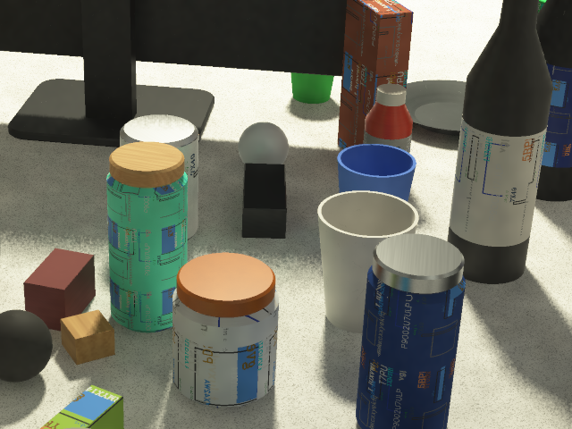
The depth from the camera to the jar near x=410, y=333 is 33.1 inches.
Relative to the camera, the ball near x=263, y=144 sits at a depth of 50.0 inches.
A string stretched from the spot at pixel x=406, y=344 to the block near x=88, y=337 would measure 10.7 inches.
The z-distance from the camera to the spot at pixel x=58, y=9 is 53.6 inches.
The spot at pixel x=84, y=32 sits 52.9 inches from the camera.
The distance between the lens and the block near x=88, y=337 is 38.0 inches.
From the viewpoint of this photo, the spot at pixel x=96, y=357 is 38.5 inches away.
